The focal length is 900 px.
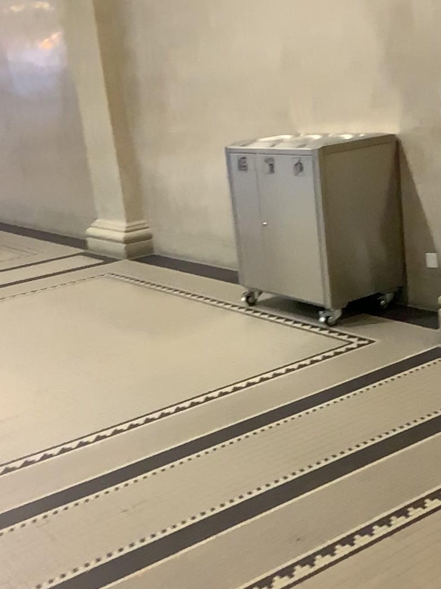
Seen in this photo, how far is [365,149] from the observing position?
488 cm

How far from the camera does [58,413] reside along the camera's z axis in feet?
13.8

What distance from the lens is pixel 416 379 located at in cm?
411

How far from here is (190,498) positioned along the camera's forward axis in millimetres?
3218

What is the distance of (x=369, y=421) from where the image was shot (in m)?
3.70

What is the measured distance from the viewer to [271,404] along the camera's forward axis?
3991mm

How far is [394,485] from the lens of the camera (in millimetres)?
3126

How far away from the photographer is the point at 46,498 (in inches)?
132

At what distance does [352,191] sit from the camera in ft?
16.1
